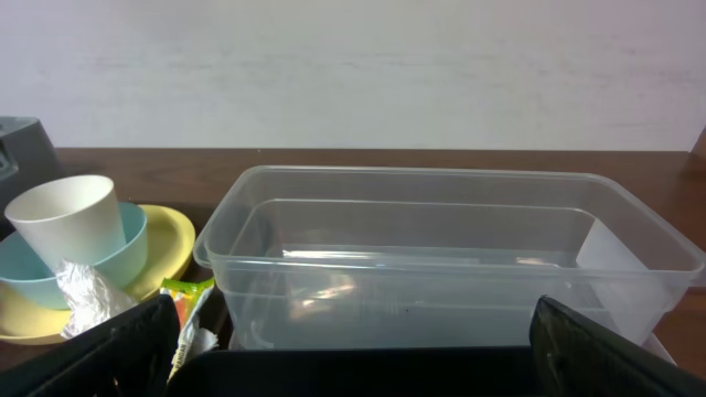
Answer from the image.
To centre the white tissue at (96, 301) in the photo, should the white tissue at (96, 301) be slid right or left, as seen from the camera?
right
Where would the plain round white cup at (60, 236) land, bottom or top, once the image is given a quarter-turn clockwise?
top
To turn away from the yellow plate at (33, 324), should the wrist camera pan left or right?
right
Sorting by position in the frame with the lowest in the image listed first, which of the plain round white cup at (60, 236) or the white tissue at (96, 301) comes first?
the white tissue
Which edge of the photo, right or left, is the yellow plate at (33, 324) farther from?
right
